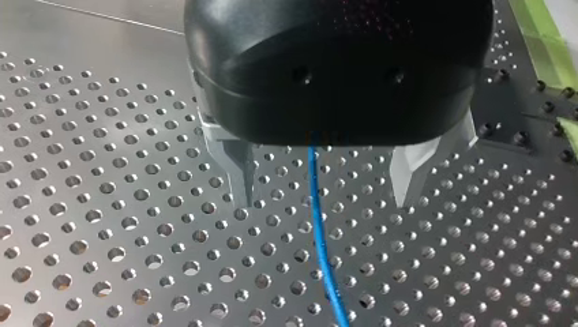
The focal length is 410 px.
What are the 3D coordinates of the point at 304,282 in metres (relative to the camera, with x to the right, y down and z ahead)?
(0.006, 0.060, 0.235)

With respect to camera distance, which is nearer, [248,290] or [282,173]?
[248,290]

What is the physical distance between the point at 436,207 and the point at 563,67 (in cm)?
26.7

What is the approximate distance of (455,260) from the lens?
26.8cm

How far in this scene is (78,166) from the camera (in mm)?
253

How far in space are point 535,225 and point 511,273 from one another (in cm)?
5.1

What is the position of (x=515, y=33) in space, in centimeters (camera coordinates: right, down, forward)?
(24.2, -15.6, 45.3)

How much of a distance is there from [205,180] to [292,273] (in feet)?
0.267

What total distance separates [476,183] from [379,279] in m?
0.119

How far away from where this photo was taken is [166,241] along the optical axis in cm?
23.4

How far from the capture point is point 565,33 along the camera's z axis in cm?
47.6

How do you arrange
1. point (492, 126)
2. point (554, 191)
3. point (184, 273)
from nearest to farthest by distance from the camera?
point (184, 273), point (554, 191), point (492, 126)

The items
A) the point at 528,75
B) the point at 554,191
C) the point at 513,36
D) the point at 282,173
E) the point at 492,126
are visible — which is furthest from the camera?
the point at 513,36

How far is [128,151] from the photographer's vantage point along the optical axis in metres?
0.266

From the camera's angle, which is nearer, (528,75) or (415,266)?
(415,266)

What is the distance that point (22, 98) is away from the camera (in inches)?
10.85

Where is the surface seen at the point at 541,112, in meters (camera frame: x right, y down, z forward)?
(0.224, -0.058, 0.376)

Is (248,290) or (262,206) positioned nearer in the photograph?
(248,290)

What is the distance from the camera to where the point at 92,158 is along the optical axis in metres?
0.259

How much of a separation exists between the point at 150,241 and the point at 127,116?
0.323ft

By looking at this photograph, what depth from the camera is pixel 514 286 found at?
259 mm

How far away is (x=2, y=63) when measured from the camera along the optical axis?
0.290 metres
